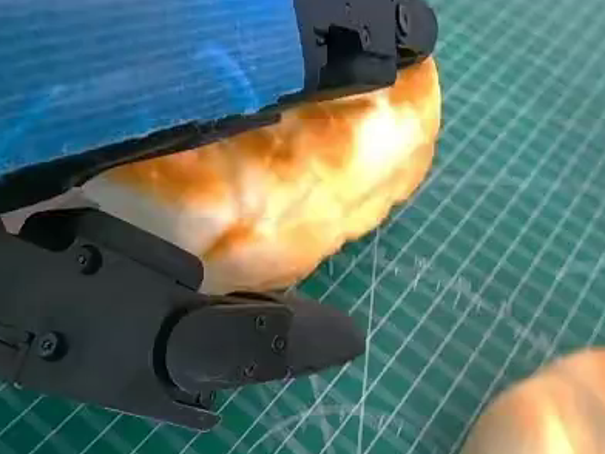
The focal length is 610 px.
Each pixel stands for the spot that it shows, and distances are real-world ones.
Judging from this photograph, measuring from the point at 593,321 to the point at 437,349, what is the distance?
58mm

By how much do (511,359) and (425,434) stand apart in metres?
0.040

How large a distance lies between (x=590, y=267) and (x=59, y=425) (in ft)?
0.585

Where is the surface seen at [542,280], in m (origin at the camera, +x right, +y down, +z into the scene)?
(0.082, 0.018, 0.204)

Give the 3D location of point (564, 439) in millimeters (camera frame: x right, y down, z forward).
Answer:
(58, 47, 129)

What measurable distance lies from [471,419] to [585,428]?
4.4cm

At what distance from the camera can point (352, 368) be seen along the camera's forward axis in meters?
0.174

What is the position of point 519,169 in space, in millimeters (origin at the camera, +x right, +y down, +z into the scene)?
(84, -22, 234)

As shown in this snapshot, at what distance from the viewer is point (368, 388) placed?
0.562 ft

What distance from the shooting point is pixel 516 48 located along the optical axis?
280mm

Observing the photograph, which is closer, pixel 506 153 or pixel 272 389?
pixel 272 389

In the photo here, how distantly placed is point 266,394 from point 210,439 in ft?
0.064

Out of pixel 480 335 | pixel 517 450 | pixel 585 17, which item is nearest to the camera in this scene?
pixel 517 450

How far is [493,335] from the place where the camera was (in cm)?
18.8

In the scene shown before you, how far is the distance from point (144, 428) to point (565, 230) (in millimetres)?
161

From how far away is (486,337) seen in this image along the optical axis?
0.187m

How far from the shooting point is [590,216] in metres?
0.226

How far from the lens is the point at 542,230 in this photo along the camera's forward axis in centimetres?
21.8

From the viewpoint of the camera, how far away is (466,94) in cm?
25.5

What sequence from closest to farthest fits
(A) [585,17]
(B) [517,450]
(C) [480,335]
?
(B) [517,450] < (C) [480,335] < (A) [585,17]

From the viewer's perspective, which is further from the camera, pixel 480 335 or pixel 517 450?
pixel 480 335

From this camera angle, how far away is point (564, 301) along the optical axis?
0.658ft
